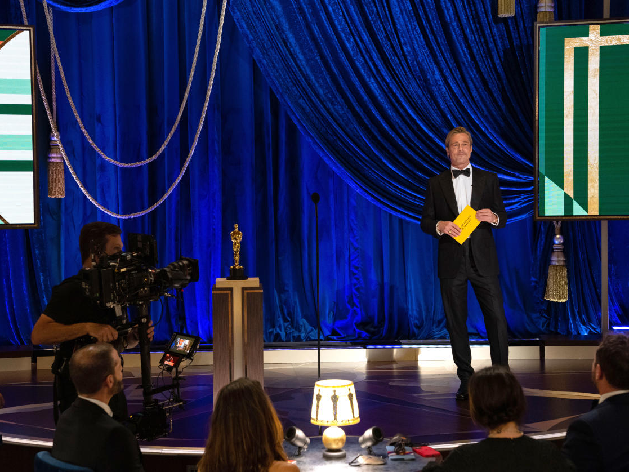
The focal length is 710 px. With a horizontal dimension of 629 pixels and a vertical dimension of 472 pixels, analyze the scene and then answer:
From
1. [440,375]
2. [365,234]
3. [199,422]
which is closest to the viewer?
[199,422]

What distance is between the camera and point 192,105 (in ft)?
18.6

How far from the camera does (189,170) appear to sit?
570 centimetres

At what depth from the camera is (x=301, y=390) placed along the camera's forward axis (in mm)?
4523

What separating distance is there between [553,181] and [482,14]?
1.44m

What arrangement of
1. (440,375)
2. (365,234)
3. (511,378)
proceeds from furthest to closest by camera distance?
(365,234), (440,375), (511,378)

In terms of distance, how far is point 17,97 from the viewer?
4.99m

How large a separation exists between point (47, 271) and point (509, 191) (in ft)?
12.1

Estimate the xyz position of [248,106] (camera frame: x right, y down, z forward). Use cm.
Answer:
(-54, -105, 572)

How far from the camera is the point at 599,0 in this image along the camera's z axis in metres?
5.65

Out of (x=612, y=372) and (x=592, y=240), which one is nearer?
(x=612, y=372)

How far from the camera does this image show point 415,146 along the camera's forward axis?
18.0 feet

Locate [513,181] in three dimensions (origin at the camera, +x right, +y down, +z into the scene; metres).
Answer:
(1.52, -0.42, 5.42)

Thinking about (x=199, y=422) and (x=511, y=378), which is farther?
(x=199, y=422)

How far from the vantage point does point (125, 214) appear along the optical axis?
567cm

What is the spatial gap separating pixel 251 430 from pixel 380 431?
1.14m

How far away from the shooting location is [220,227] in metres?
5.64

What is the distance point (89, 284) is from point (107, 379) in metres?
0.56

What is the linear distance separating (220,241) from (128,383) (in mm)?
1379

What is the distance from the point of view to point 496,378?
202 centimetres

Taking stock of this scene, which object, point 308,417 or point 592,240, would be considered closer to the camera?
point 308,417

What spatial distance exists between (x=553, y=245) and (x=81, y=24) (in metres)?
4.12

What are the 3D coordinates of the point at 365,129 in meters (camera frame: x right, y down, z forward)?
(0.40, -0.83, 5.50)
